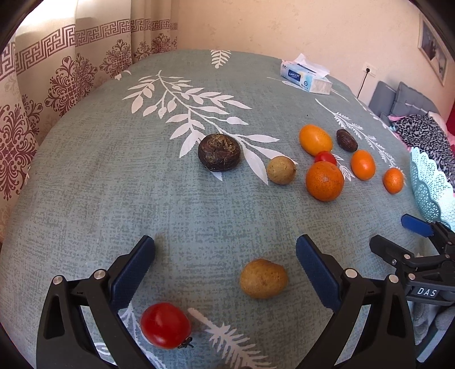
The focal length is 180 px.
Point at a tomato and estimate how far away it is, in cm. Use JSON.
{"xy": [324, 155], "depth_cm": 16.9}
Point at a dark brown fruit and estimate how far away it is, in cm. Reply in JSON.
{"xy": [218, 151], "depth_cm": 15.3}
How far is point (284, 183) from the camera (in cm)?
15.7
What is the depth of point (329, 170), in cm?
13.9
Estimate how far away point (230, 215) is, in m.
0.134
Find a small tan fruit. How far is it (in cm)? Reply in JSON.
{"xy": [281, 169], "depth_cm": 15.0}
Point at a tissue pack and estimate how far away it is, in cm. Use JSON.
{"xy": [294, 72], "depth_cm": 35.9}
